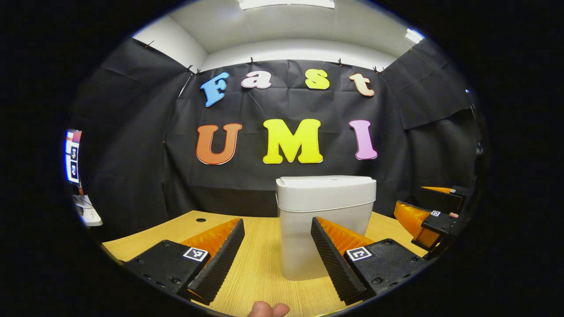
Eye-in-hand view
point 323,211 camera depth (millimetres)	180
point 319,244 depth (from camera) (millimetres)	107
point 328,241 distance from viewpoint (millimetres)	91
